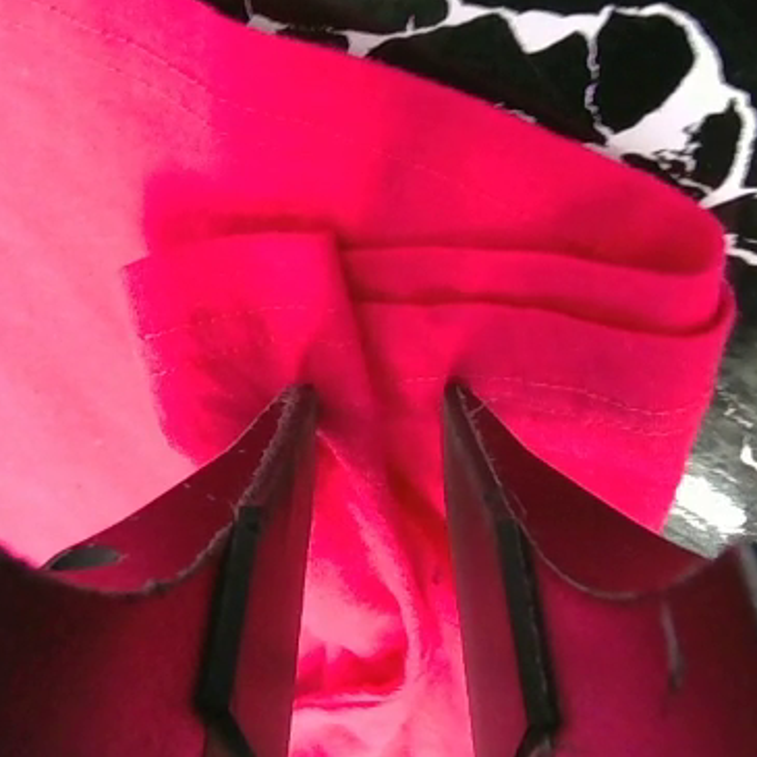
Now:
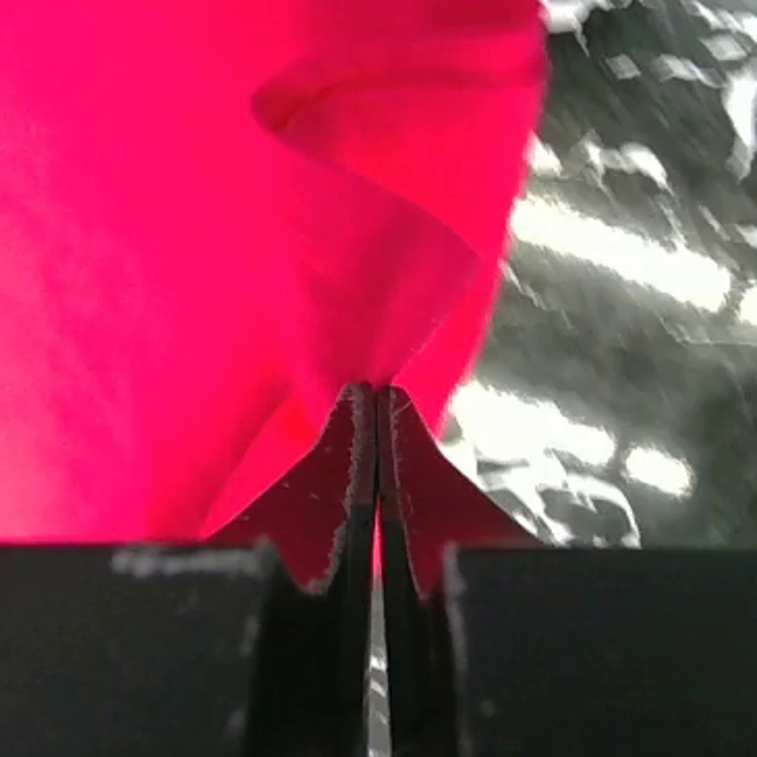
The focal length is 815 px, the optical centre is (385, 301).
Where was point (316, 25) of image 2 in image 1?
[636, 313]
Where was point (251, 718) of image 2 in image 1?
on the gripper
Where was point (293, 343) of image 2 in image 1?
hidden
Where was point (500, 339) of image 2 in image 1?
out of view
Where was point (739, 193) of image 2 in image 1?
out of view
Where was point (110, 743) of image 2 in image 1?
on the gripper
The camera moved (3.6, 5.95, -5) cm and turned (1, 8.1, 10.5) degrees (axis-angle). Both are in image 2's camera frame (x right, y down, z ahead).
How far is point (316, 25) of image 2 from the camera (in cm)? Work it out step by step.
Same point in image 1: (636, 313)
Lens distortion: small
Corrected for the turn = (636, 313) rotated by (-1, -8.1, -10.5) degrees = (514, 292)
Disparity in y = 292 - 25 = 267 px
Pixels from centre = 292 - 301 = -9 px
Depth = (focal length × move down - pixels from centre × move ahead) / disparity = (815 × 5.95 - (-9) × (-5)) / 267 = (4849.25 - 45) / 267 = 4804.25 / 267 = 18.0 cm
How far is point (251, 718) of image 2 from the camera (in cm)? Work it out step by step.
Same point in image 1: it moves with the camera, so can't triangulate
Depth by eye ≈ 3.6 cm
